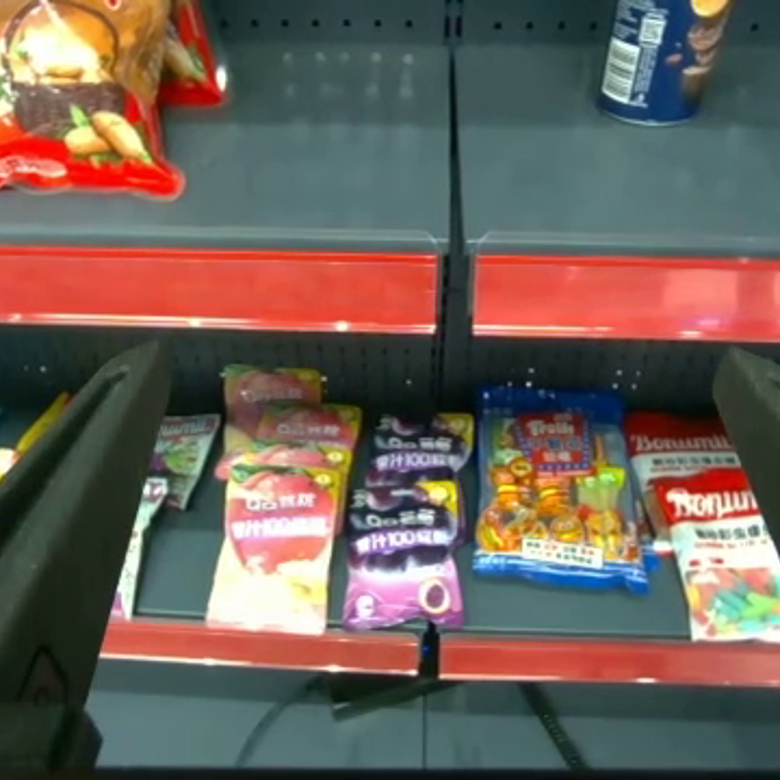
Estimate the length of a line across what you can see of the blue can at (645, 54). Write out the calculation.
True size ≈ 6.1 cm
Edge pixels: (608, 47), (710, 67)
Size in the image = √((710 - 608)² + (67 - 47)²) = 104 px
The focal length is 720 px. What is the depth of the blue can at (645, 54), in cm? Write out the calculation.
Depth = focal length · true size / size in the image = 720 · 6.1 / 104 = 42.2 cm
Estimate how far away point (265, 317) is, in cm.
36.3
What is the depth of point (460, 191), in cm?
39.1
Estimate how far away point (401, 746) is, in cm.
92.3
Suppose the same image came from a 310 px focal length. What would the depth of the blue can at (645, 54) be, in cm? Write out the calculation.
Depth = focal length · true size / size in the image = 310 · 6.1 / 104 = 18.2 cm
